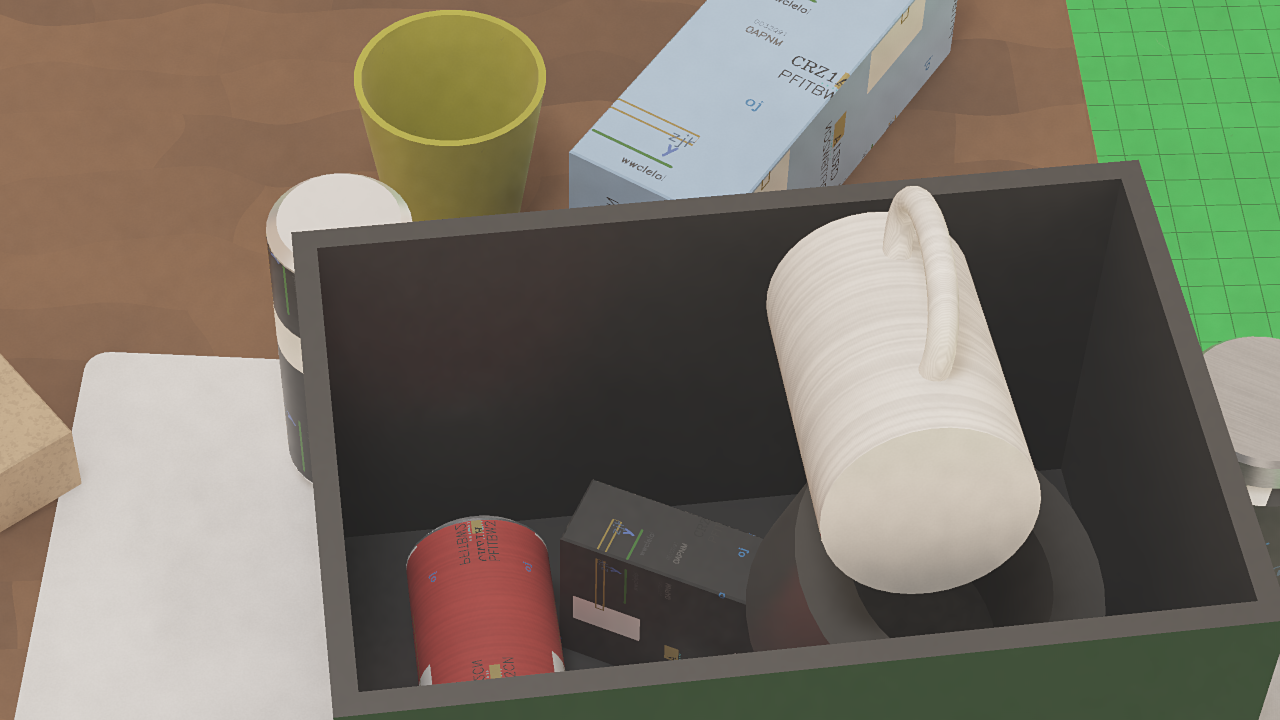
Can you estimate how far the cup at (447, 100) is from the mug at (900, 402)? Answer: about 37.4 cm
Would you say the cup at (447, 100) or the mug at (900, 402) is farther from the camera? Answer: the cup
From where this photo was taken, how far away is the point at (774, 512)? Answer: about 119.5 cm
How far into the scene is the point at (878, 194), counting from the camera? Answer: about 107.6 cm
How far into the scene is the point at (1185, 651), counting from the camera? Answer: about 96.9 cm
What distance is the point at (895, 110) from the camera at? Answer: about 133.3 cm
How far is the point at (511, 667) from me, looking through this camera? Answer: about 108.3 cm
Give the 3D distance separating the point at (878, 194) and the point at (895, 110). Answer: about 26.3 cm
